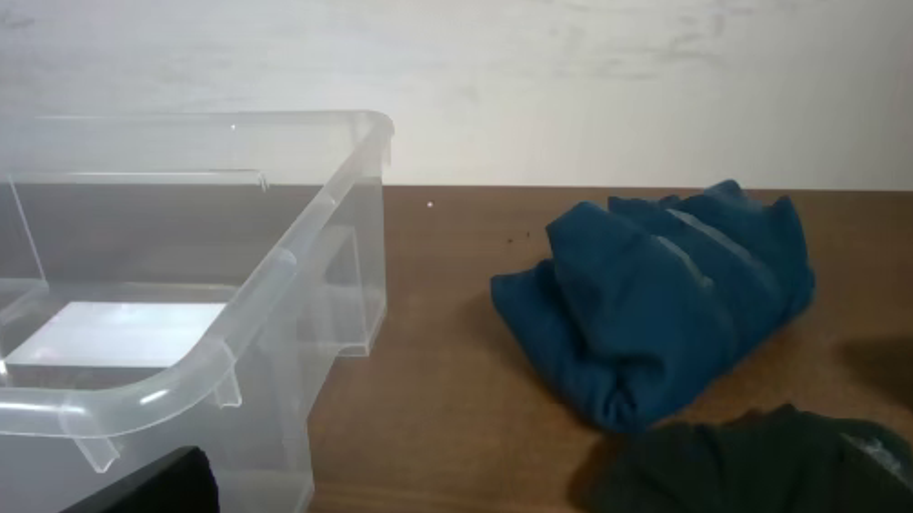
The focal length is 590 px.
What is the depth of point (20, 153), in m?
0.453
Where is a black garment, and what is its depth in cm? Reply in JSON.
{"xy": [704, 481], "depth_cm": 25.6}
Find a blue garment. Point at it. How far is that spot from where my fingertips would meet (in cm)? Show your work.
Where the fingertips would meet: pixel (493, 480), depth ≈ 9.5 cm
Blue garment: pixel (675, 275), depth ≈ 30.5 cm
Forward = object depth - fingertip depth = 30.5 - 9.5 = 21.0 cm
Right of the fingertips ≈ 9.4 cm
Down from the fingertips ≈ -2.8 cm
Distance = √(forward² + right² + down²) = √(21.0² + 9.4² + (-2.8)²) = 23.2 cm
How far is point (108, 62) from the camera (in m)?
0.599
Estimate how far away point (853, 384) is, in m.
0.350
